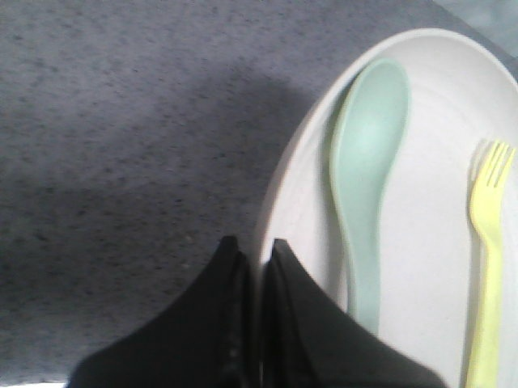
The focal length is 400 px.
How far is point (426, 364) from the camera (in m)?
0.191
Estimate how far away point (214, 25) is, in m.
0.302
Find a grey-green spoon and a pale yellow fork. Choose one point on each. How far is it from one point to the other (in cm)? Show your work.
Grey-green spoon: at (365, 162), depth: about 16.9 cm
Pale yellow fork: at (487, 267), depth: about 22.0 cm
Difference in the image plane: about 9.8 cm
Depth difference = 22.0 - 16.9 = 5.1 cm
Straight-line distance = sqrt(difference in the image plane^2 + depth difference^2) = sqrt(9.8^2 + 5.1^2) = 11.0 cm
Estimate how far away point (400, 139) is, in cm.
18.2
